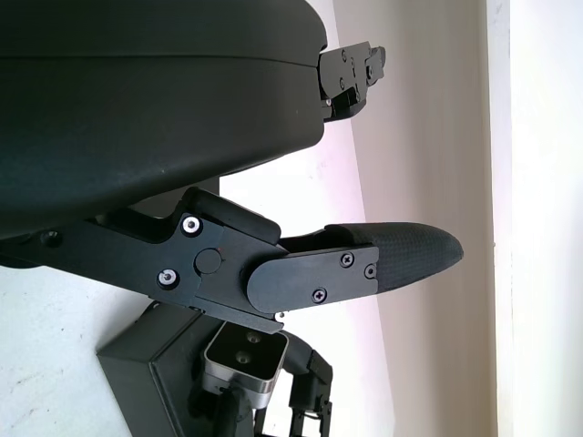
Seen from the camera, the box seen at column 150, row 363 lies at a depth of 155 mm.
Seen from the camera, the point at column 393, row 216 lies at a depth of 471 mm.
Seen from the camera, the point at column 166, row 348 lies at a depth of 162 mm.
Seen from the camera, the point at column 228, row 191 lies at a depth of 247 mm.
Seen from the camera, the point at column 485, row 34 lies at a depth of 343 mm.
